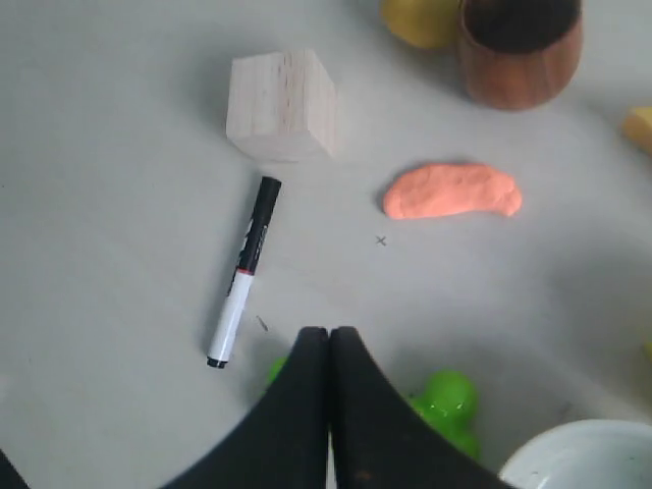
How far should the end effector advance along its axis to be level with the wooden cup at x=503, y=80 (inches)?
I'd say 8.0 inches.

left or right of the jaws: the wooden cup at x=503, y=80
Right, as far as I can tell.

